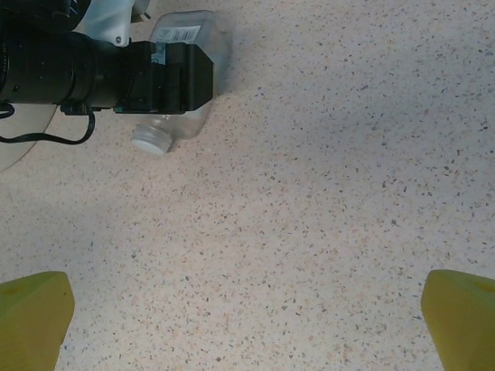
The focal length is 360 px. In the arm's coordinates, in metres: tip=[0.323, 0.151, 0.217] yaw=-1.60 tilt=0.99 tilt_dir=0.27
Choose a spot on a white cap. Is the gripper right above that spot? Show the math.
White cap: pixel (151, 138)
Where the gripper would land: (359, 318)
Error right in the picture ~ -0.180 m
Error up in the picture ~ 0.175 m
Picture right, in the arm's axes = (cos(yaw), sin(yaw)) = (cos(-1.60), sin(-1.60)) = (-0.029, -1.000)
Picture up, in the arm's axes = (-sin(yaw), cos(yaw)) = (1.000, -0.029)
Move = error right * picture right + error up * picture up = -0.180 * (-0.029, -1.000) + 0.175 * (1.000, -0.029) = (0.180, 0.175) m
Goal = tip + move = (0.323, 0.151) + (0.180, 0.175) = (0.503, 0.326) m
Distance to move = sqrt(0.180**2 + 0.175**2) = 0.251 m
Lined up (within 0.02 m)? 0.251 >= 0.02, so no
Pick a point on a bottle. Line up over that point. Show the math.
Bottle: pixel (212, 41)
Where the gripper would land: (359, 318)
Error right in the picture ~ -0.103 m
Error up in the picture ~ 0.266 m
Picture right, in the arm's axes = (cos(yaw), sin(yaw)) = (cos(-1.60), sin(-1.60)) = (-0.029, -1.000)
Picture up, in the arm's axes = (-sin(yaw), cos(yaw)) = (1.000, -0.029)
Move = error right * picture right + error up * picture up = -0.103 * (-0.029, -1.000) + 0.266 * (1.000, -0.029) = (0.269, 0.095) m
Goal = tip + move = (0.323, 0.151) + (0.269, 0.095) = (0.592, 0.246) m
Distance to move = sqrt(0.269**2 + 0.095**2) = 0.285 m
Lined up to begin with (within 0.02 m)? 0.285 >= 0.02, so no
